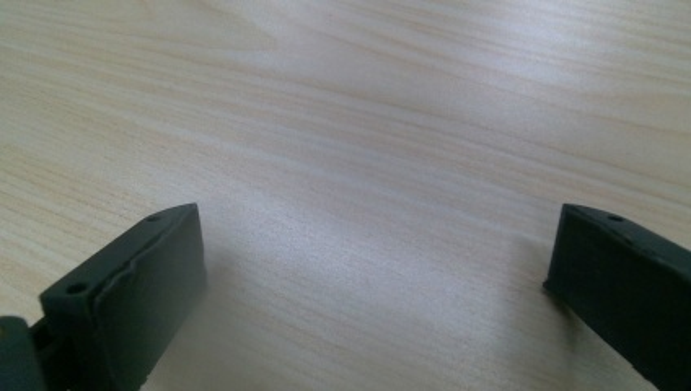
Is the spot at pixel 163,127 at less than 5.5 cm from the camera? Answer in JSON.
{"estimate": false}
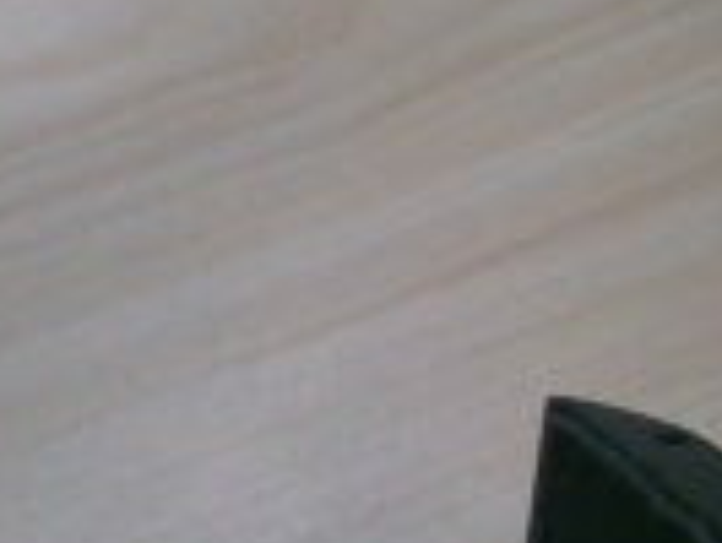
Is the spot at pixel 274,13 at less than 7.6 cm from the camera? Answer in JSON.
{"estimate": false}
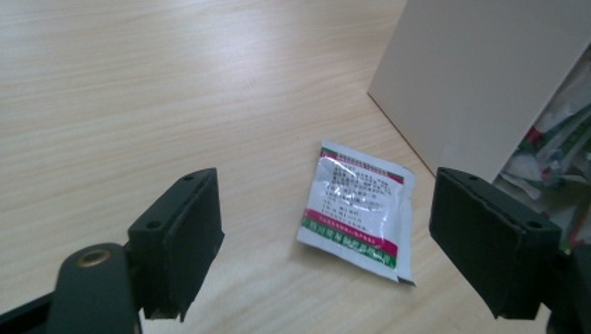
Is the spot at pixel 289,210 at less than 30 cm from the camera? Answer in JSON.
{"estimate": true}
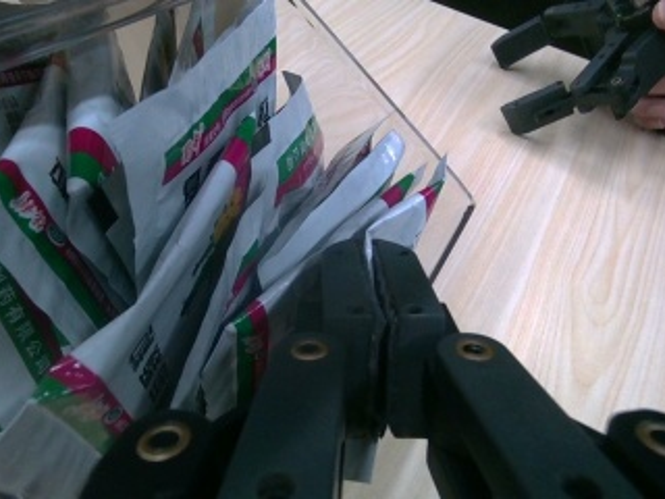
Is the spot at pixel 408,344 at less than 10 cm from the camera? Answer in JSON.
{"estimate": true}
